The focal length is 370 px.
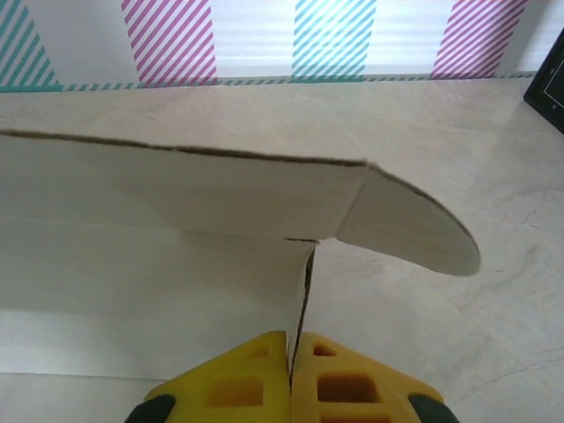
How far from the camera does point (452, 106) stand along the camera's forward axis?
0.406 metres

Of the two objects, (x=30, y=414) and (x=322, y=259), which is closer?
(x=30, y=414)

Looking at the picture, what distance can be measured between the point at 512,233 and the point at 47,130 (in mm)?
410

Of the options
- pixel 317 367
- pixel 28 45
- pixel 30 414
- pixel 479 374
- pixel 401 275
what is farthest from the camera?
pixel 28 45

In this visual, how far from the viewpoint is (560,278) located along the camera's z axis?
259 millimetres

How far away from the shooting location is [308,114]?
0.381 m

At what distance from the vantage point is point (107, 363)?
0.617 ft

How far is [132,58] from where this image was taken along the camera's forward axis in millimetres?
405

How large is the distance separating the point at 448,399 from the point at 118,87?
433 mm

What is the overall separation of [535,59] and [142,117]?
483 millimetres

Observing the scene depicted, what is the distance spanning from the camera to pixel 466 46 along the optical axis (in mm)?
446

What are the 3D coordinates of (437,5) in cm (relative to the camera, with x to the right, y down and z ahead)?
(17.0, -22.6, 40.7)

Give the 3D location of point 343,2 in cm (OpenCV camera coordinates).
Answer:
(6.5, -22.0, 39.2)

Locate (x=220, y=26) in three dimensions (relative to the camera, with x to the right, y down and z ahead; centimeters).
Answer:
(-6.4, -19.5, 39.3)

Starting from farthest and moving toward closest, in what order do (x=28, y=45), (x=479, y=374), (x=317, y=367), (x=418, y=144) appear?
(x=28, y=45) > (x=418, y=144) > (x=479, y=374) > (x=317, y=367)

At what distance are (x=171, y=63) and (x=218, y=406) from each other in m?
0.413

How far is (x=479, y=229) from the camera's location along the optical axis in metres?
0.287

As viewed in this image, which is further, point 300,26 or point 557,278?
point 300,26

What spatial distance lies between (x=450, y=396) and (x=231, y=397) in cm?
17.9

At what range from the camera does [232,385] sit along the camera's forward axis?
0.235 feet

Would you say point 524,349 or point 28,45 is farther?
point 28,45

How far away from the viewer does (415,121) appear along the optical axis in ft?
1.254

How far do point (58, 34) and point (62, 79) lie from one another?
0.162 feet
